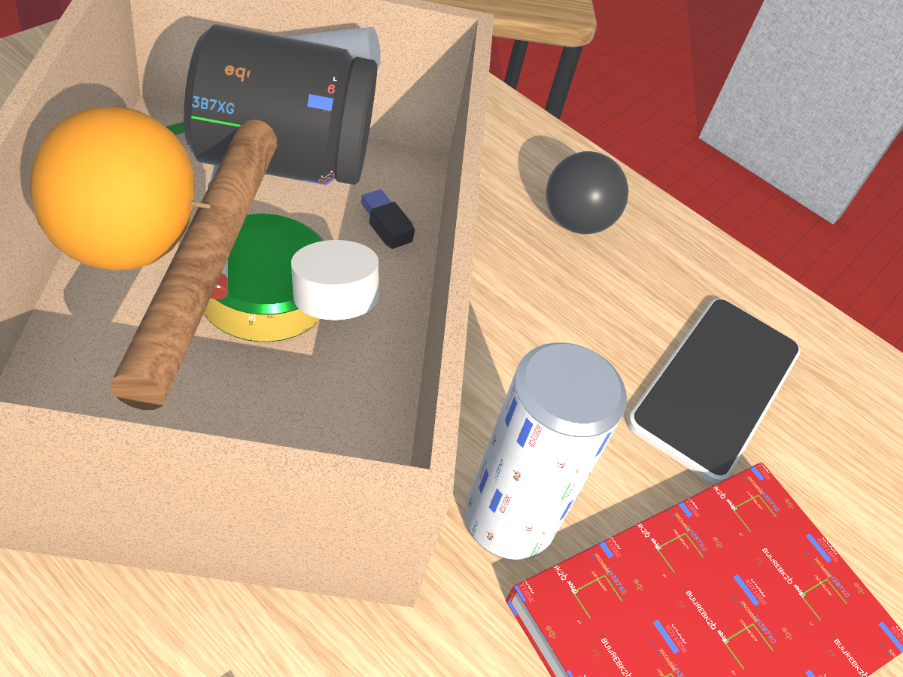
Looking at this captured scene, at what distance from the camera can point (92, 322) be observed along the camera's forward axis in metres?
0.549

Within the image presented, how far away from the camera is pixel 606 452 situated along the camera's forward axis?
557mm

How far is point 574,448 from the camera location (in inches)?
16.07

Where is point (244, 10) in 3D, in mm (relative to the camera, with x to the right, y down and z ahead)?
(-143, -227, 626)

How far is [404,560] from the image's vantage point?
1.418 feet

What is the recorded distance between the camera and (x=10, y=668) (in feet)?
1.384

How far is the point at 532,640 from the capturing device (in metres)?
0.472

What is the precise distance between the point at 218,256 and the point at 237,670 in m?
0.204

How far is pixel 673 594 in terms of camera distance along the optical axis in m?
0.482

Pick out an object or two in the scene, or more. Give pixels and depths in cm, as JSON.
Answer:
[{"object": "can", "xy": [543, 447], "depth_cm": 41.2}, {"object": "cylinder", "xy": [335, 279], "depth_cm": 50.9}]

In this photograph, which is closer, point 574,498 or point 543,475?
point 543,475

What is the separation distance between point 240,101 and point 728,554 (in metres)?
0.380

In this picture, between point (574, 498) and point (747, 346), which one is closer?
point (574, 498)

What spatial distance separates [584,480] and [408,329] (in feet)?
0.613

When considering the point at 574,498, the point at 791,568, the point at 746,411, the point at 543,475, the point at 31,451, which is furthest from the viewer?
the point at 746,411

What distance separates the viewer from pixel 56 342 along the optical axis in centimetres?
53.5

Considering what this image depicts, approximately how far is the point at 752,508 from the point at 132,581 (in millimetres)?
344

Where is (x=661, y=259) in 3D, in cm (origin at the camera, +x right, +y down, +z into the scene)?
(15.7, -5.9, 67.6)
